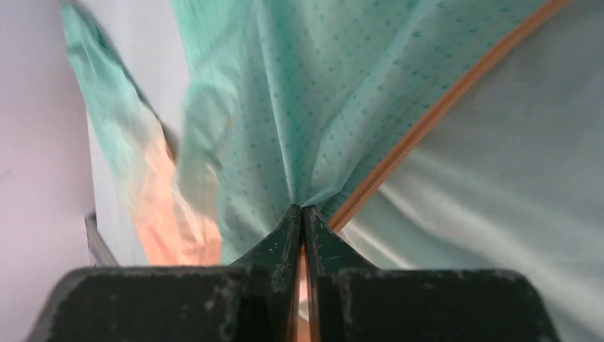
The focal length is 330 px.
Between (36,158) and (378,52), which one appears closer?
(378,52)

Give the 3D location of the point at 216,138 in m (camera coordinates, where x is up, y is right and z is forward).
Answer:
(0.025, -0.066, 0.253)

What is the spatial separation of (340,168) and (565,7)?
9.6cm

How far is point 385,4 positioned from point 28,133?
2.078 feet

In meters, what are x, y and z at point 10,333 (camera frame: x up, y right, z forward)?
(-0.334, -0.600, 0.666)

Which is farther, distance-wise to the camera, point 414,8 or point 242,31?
point 242,31

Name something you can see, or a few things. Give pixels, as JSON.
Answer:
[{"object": "teal fabric", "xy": [282, 118]}]

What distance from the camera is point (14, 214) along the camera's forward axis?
57.5 cm

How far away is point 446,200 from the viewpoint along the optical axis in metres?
0.13

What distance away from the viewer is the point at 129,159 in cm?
39.8

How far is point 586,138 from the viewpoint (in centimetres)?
10.4

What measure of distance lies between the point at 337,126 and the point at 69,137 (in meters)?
0.61

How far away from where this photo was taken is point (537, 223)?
0.12 m

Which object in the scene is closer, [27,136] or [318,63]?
[318,63]

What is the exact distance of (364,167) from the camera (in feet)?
0.49

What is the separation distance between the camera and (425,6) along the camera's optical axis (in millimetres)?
122

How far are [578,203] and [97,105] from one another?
0.49 metres

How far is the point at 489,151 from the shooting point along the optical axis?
12.2 centimetres
